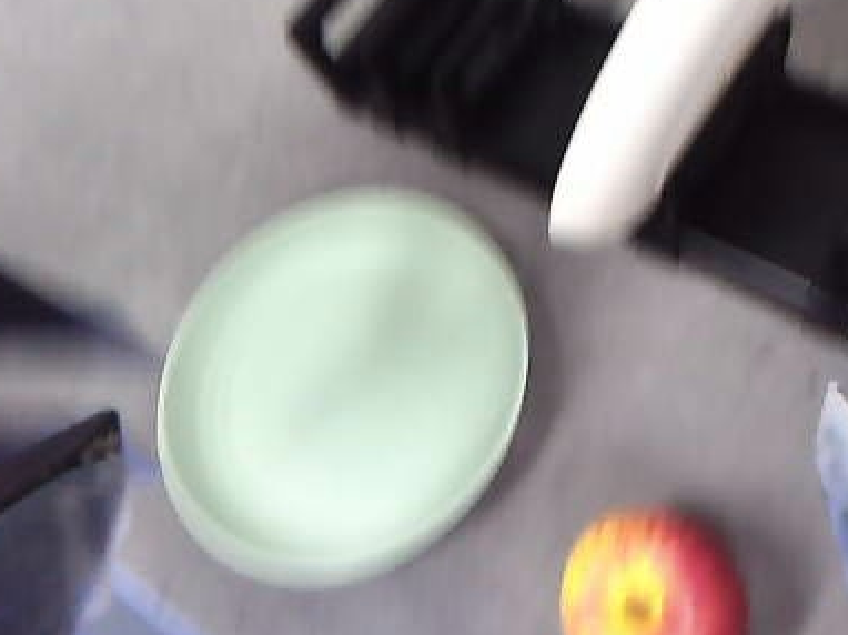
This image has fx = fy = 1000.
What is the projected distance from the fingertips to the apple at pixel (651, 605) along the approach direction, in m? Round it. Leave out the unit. 0.18
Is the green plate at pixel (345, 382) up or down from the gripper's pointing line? down
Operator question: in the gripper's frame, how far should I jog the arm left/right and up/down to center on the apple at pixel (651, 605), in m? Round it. 0.06 to the right, 0.19 down
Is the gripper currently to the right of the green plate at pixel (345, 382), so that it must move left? Yep.
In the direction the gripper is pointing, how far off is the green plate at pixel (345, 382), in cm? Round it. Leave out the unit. 34
